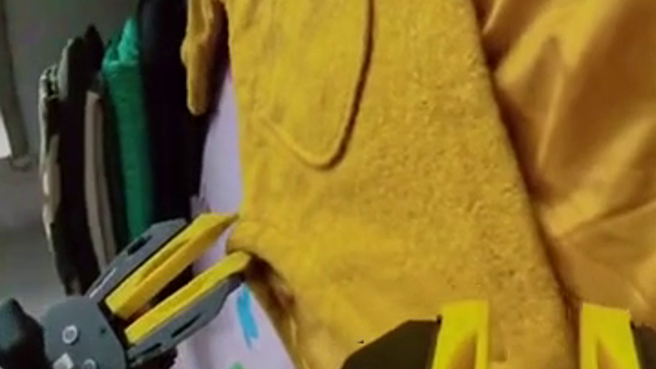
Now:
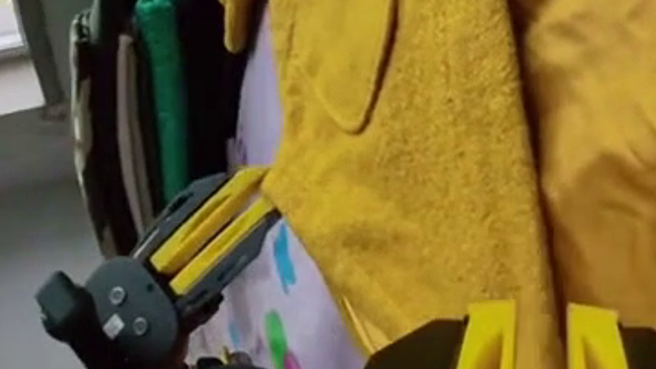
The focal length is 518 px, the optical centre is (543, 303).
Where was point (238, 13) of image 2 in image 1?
[199, 77]
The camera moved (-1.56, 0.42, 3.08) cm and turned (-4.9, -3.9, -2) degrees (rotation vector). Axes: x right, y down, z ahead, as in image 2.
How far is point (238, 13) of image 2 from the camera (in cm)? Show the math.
In image 1: (199, 77)
Lens distortion: too large to triangulate
Estimated depth ≈ 49.6 cm
